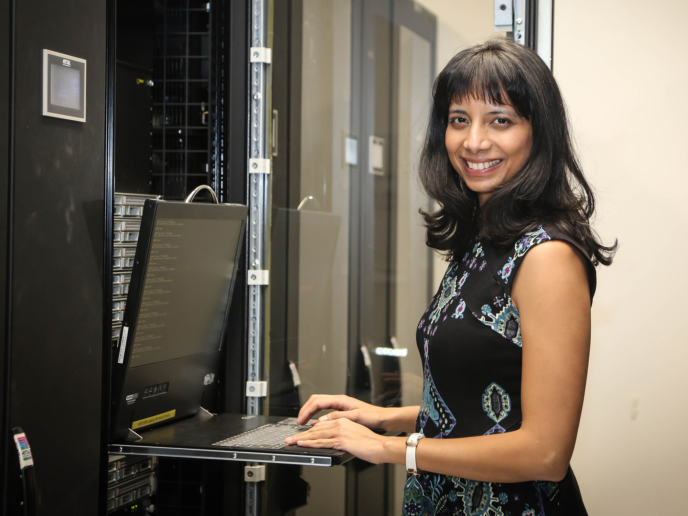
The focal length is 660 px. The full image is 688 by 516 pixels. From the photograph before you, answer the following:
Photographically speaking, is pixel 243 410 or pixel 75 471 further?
pixel 243 410

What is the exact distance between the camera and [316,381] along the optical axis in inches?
87.0

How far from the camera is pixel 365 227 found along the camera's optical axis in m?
2.29

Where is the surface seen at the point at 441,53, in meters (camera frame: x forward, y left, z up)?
(2.10, -0.31, 0.65)

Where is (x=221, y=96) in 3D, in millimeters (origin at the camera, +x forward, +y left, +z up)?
(2031, 376, 496)

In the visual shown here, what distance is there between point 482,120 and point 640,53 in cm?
87

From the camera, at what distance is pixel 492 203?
1.27 meters

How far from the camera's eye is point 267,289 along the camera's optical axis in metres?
2.08

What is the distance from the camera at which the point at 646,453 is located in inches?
75.5

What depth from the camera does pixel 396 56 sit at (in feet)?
7.57

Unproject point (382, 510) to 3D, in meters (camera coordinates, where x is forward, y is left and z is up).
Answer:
(2.18, -0.13, -0.83)

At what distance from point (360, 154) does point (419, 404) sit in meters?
0.88

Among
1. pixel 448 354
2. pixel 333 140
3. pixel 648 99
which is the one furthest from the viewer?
pixel 333 140

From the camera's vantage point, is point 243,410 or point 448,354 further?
point 243,410

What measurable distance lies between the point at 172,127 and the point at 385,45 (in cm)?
79

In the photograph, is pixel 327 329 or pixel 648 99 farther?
pixel 327 329

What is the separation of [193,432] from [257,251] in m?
0.62

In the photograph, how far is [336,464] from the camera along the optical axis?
138 cm

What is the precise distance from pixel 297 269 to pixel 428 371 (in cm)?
92

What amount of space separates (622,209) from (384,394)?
952 mm

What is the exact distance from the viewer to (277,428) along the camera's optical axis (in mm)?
1677

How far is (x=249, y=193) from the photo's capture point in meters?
2.05

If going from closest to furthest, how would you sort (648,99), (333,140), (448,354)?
1. (448,354)
2. (648,99)
3. (333,140)
